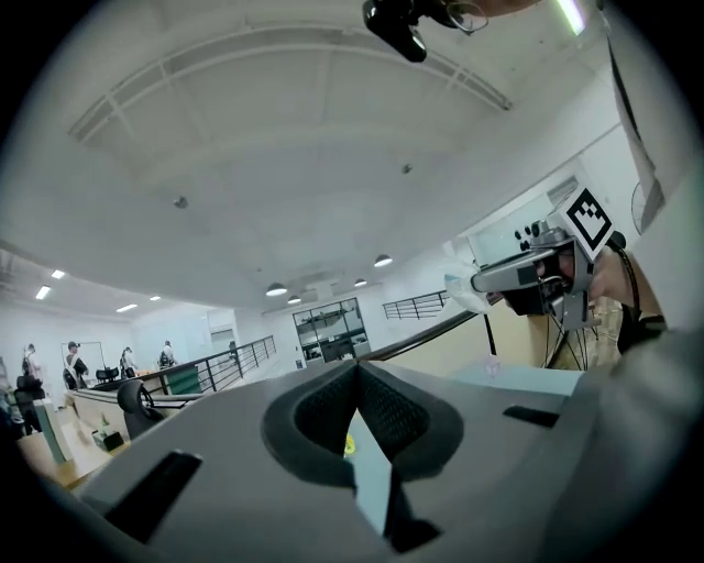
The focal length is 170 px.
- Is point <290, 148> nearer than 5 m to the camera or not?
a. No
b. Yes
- b
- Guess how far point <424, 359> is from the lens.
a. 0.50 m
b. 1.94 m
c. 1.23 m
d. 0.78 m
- d
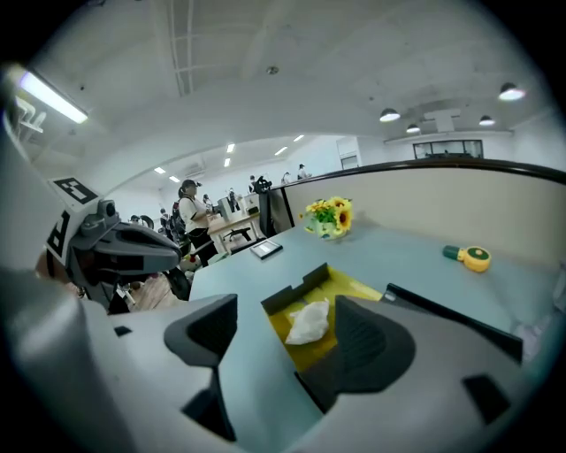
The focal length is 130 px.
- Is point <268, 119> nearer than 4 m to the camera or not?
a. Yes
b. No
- a
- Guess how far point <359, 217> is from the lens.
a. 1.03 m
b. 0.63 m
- b
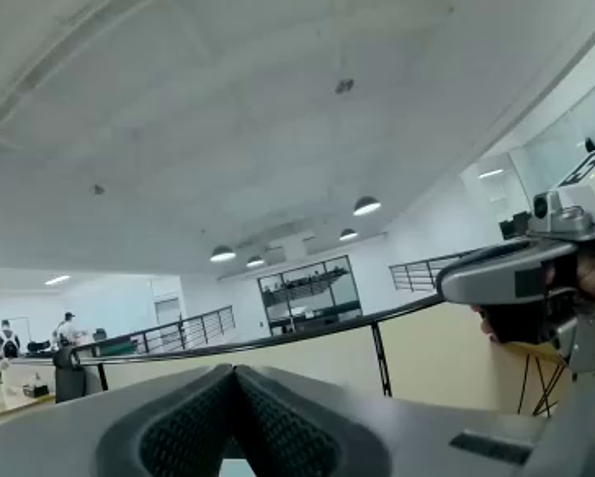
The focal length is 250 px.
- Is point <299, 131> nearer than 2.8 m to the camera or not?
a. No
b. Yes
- a
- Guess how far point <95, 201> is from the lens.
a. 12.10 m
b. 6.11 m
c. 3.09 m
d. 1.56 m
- c
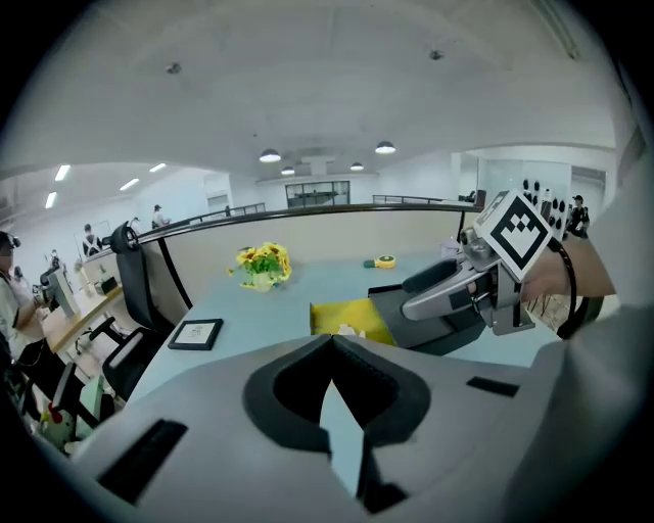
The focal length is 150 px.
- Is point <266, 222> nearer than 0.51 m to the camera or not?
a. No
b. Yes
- a
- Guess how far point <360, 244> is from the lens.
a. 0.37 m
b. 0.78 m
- b
